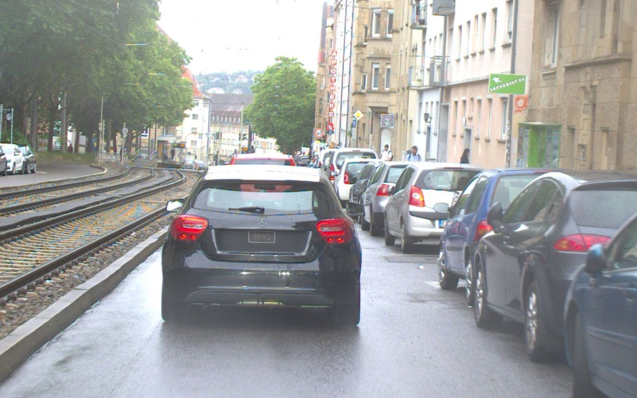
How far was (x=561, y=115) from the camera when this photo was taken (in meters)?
39.6

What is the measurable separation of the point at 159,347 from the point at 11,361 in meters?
2.47

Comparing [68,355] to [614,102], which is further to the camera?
[614,102]

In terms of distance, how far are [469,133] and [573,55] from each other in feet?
71.6

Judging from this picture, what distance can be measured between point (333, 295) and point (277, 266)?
53cm

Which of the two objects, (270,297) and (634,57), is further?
(634,57)

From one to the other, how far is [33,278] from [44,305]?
12.4 ft

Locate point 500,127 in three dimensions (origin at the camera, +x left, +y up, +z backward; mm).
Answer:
(-5639, 2218, -51484)

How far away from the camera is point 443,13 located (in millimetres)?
73172

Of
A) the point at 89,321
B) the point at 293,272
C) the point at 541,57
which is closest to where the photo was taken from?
the point at 293,272

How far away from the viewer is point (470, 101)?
200 ft

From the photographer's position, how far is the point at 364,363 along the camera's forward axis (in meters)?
12.4

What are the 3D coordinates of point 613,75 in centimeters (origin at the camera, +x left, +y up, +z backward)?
(-584, 243, -3297)

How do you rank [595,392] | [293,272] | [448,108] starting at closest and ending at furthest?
[595,392]
[293,272]
[448,108]

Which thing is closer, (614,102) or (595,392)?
(595,392)

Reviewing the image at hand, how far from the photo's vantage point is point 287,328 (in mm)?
14132

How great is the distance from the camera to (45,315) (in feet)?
48.1

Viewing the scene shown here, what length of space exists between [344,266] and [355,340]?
2.02 feet

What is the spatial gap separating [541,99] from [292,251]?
107ft

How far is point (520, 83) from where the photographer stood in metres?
42.5

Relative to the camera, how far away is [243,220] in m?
13.9

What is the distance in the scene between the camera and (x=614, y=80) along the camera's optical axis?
32.8 m

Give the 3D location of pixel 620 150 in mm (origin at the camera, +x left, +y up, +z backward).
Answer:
(-5860, 930, -32306)
